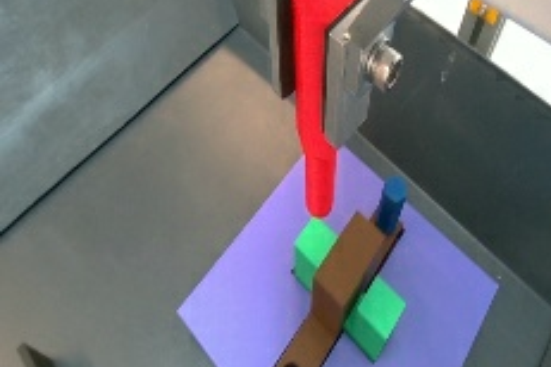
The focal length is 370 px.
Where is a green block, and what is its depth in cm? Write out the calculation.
Position in the image: (375, 315)
Endpoints: (359, 342), (393, 291)
Apparent size = sqrt((393 - 359)**2 + (342 - 291)**2) = 61 px
True size ~ 5.1 cm
Depth = focal length * true size / apparent size = 370 * 5.1 / 61 = 30.9 cm
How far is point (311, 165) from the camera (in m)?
0.174
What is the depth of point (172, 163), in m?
0.499
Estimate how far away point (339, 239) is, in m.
0.309
